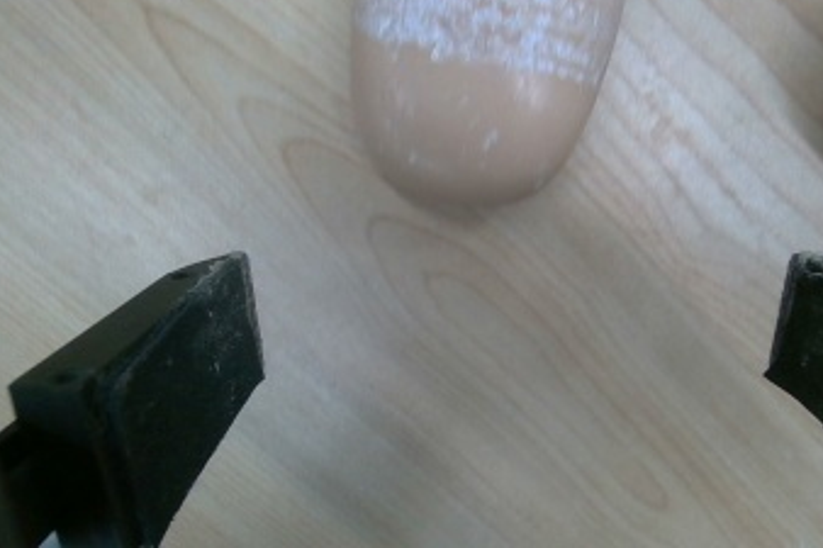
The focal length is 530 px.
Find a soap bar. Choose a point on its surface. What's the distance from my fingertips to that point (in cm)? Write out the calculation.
Where the fingertips would meet: pixel (527, 286), depth ≈ 11.2 cm
Soap bar: pixel (488, 74), depth ≈ 10.5 cm
Ahead = object depth - fingertip depth = 10.5 - 11.2 = -0.7 cm
Right of the fingertips ≈ -0.8 cm
Down from the fingertips ≈ -4.2 cm
Straight-line distance = √(ahead² + right² + down²) = √((-0.7)² + (-0.8)² + (-4.2)²) = 4.3 cm
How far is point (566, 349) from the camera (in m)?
0.152
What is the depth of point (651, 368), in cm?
15.3
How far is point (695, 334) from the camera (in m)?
0.151
